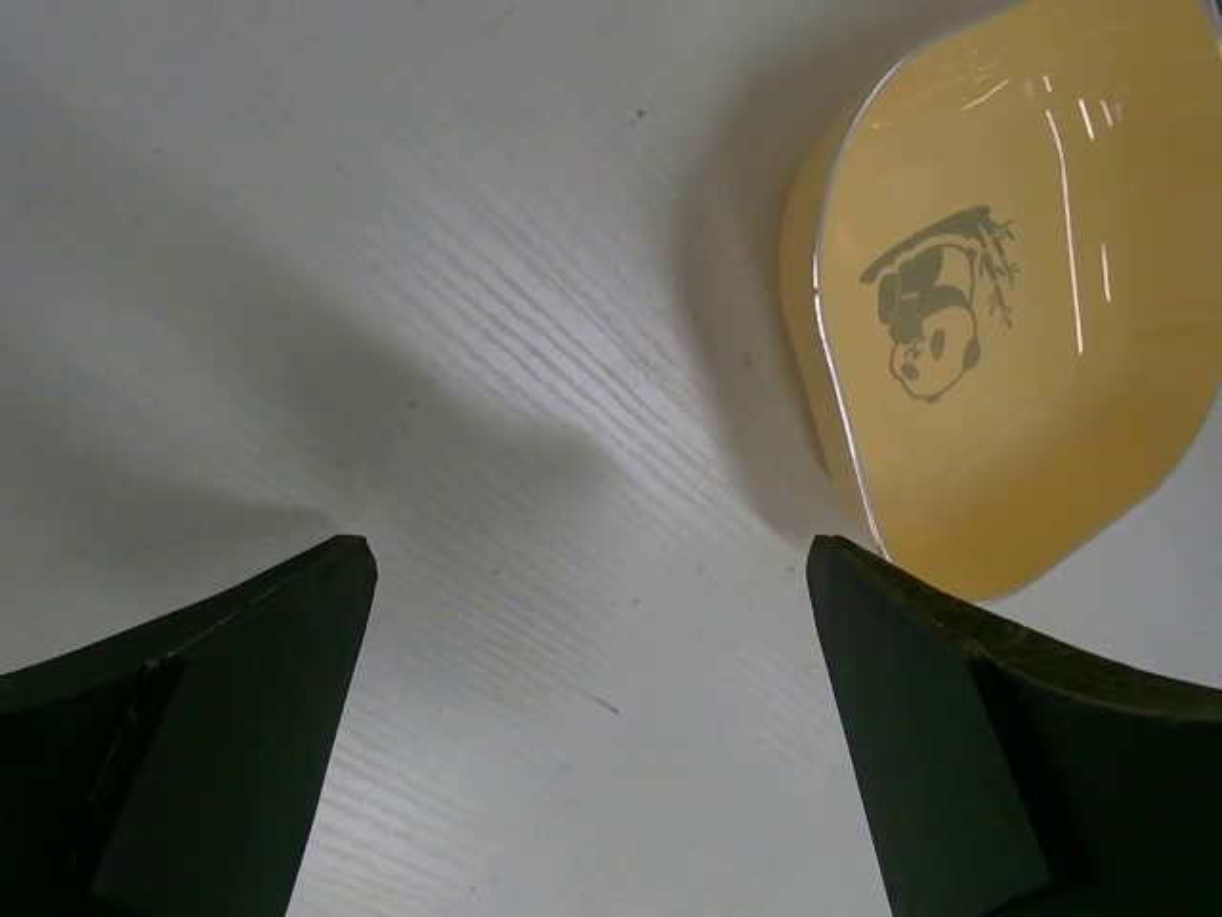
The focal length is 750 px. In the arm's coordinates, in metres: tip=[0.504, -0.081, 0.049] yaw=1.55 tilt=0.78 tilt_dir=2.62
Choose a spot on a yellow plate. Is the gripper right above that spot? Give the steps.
Yellow plate: pixel (1003, 243)
Spot straight below the gripper: (537, 514)
Gap right in the picture ~ 0.134 m
Gap up in the picture ~ 0.064 m
Picture right, in the arm's axes = (cos(yaw), sin(yaw)) = (cos(1.55), sin(1.55)) = (0.021, 1.000)
Picture up, in the arm's axes = (-sin(yaw), cos(yaw)) = (-1.000, 0.021)
Move = gap right * picture right + gap up * picture up = 0.134 * (0.021, 1.000) + 0.064 * (-1.000, 0.021) = (-0.061, 0.135) m
Goal = tip + move = (0.504, -0.081) + (-0.061, 0.135) = (0.443, 0.054) m
Distance to move = sqrt((-0.061)**2 + 0.135**2) = 0.148 m
Lined up (within 0.02 m)? 0.148 >= 0.02, so no
